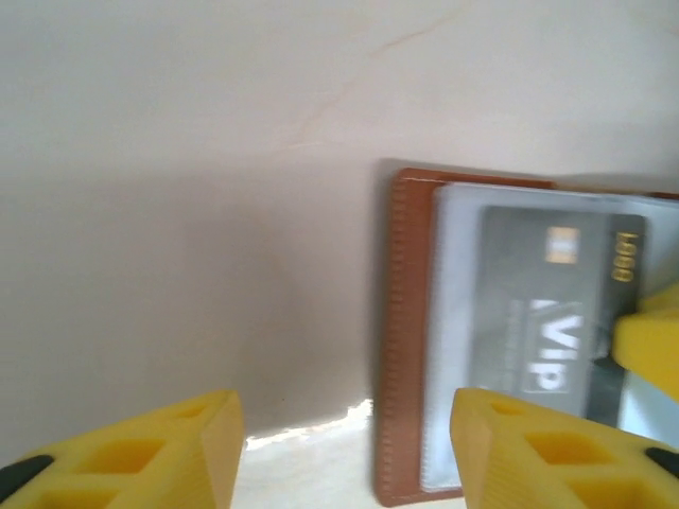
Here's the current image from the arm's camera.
Sideways move to line up with the black credit card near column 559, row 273, please. (Unit: inches)
Answer:
right 2.7
Compute the up-down displacement of the black credit card from the gripper's pointing axis in the tool frame. (Unit: inches)
Answer:
up 0.3
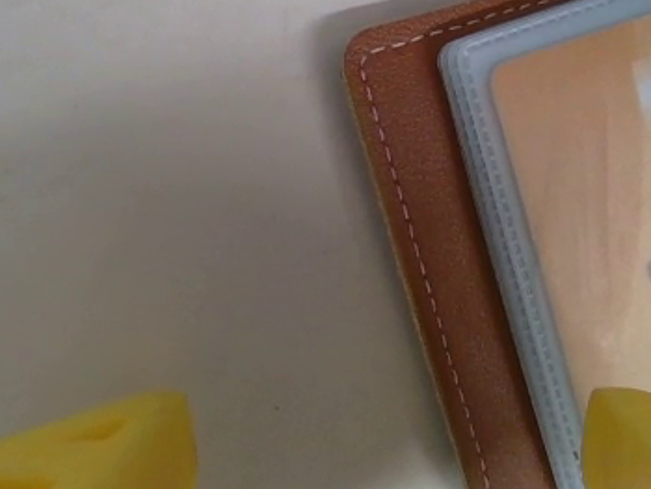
Compute the up-down displacement of the brown wallet from the gripper's pointing axis in the tool frame. (Unit: inches)
Answer:
up 1.5
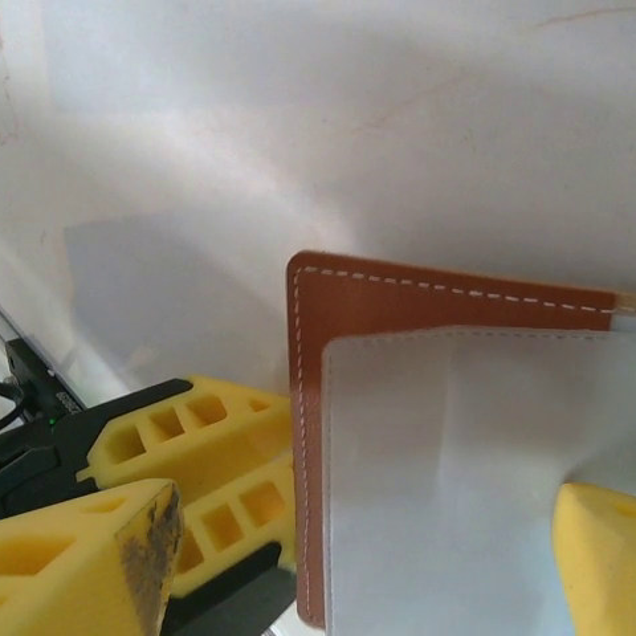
Compute the up-down displacement of the wallet from the gripper's pointing axis in the tool frame. (Unit: inches)
Answer:
up 0.6
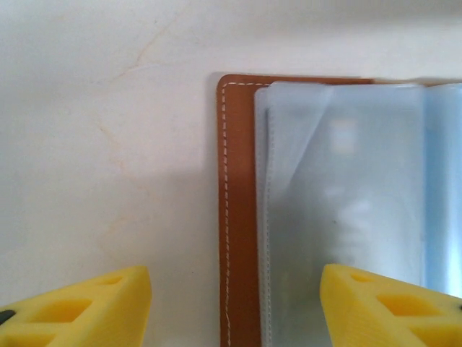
Compute the up-down displacement of the brown wallet from the gripper's pointing axis in the tool frame. (Unit: inches)
Answer:
down 0.6
